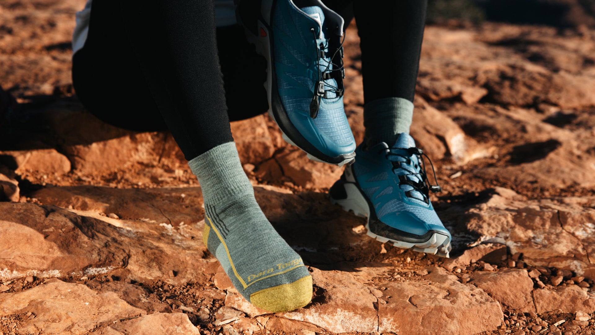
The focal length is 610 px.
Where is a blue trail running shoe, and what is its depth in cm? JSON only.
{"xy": [393, 197], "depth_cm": 87.1}
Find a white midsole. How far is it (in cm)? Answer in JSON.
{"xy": [363, 210], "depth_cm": 93.1}
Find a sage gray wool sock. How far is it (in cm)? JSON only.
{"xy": [247, 236], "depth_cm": 75.5}
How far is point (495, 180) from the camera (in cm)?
118.2
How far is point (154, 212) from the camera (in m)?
0.909
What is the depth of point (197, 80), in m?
0.729
